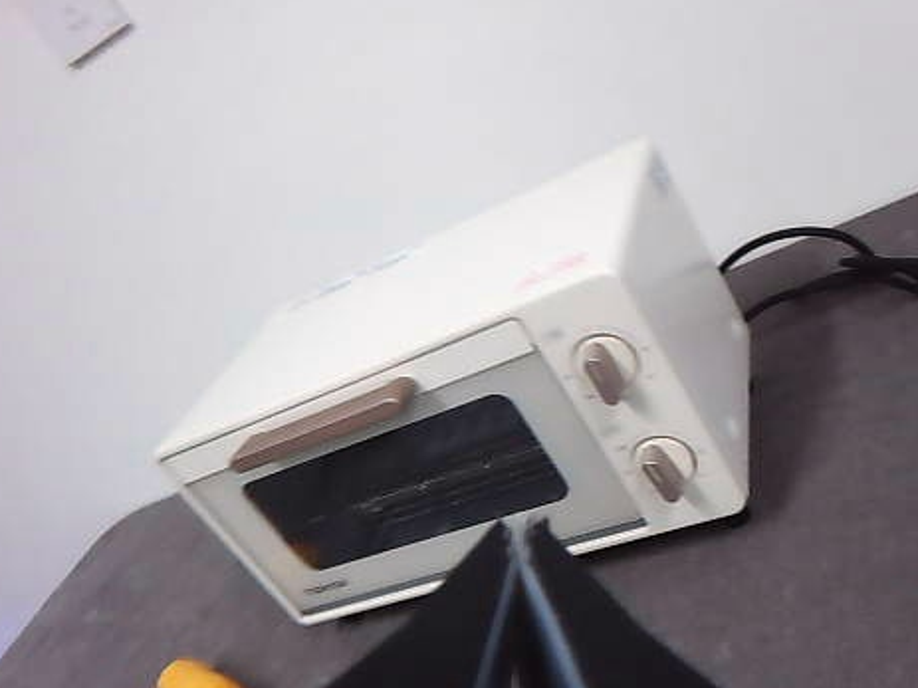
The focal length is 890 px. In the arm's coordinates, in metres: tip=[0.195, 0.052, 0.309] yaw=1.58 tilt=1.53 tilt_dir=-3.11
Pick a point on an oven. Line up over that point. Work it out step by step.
Oven: at (472, 435)
Spot straight below the gripper: below the picture
Offset right in the picture ≈ -0.112 m
Offset up in the picture ≈ 0.380 m
Picture right, in the arm's axes = (cos(yaw), sin(yaw)) = (cos(1.58), sin(1.58)) = (-0.009, 1.000)
Picture up, in the arm's axes = (-sin(yaw), cos(yaw)) = (-1.000, -0.009)
Move = offset right × picture right + offset up × picture up = -0.112 × (-0.009, 1.000) + 0.380 × (-1.000, -0.009) = (-0.379, -0.115) m
New position = tip + move = (0.195, 0.052) + (-0.379, -0.115) = (-0.184, -0.063) m
Length of the move = √((-0.379)² + (-0.115)²) = 0.396 m
Lined up to begin with (within 0.02 m)? 0.396 ≥ 0.02, so no
